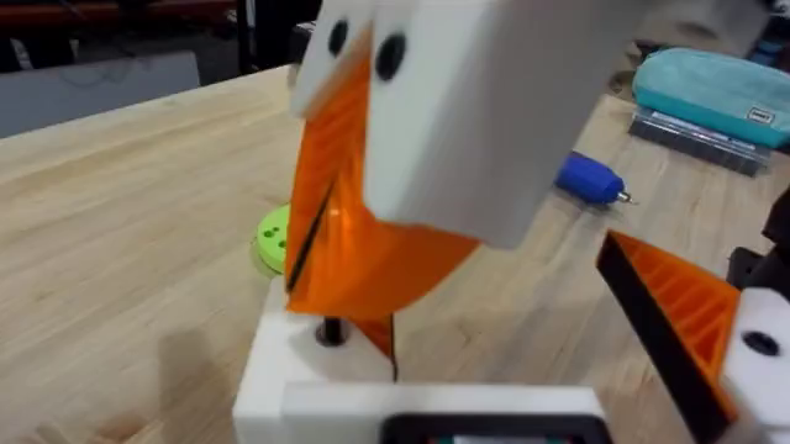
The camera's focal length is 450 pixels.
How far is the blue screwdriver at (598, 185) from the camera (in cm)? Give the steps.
Actual span ≈ 4.6 cm
Endpoints: (589, 203), (608, 166)
Span in pixels = √((608 − 589)² + (203 − 166)²) = 42 px
Depth = focal length × actual span / span in pixels = 450 × 4.6 / 42 = 49.3 cm
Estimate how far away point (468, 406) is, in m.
0.092
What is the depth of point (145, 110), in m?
0.579
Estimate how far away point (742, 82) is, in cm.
68.7
